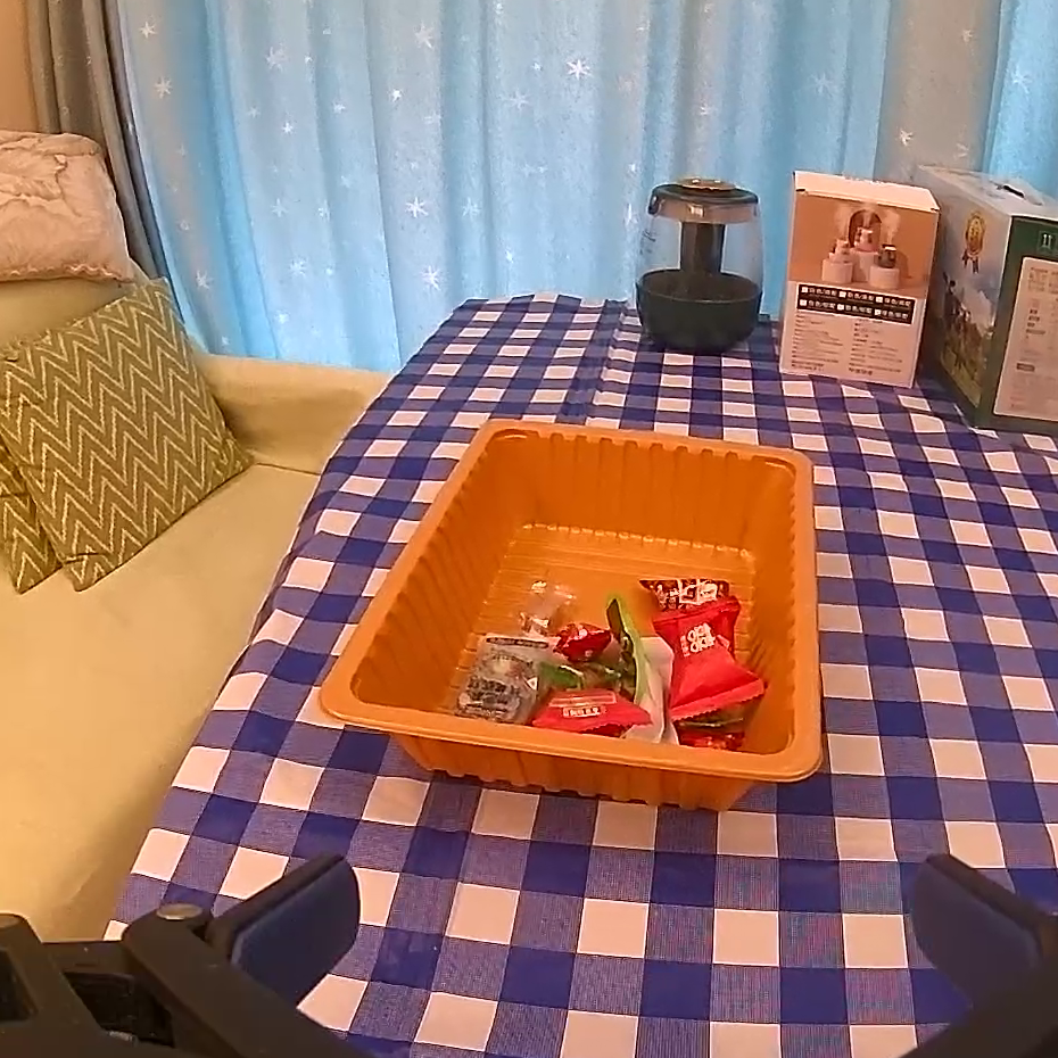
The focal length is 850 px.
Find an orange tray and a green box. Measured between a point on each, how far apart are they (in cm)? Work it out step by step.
Orange tray: at (593, 512), depth: about 55.7 cm
Green box: at (1030, 287), depth: about 61.7 cm
Gap in the image plane: about 42.3 cm
Depth gap = 61.7 - 55.7 = 6.0 cm
Straight-line distance = sqrt(gap in the image plane^2 + depth gap^2) = sqrt(42.3^2 + 6.0^2) = 42.7 cm
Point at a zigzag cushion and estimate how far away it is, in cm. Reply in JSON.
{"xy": [106, 415], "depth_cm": 104.2}
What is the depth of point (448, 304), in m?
1.190
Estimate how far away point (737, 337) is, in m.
0.809
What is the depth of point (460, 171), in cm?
104.9
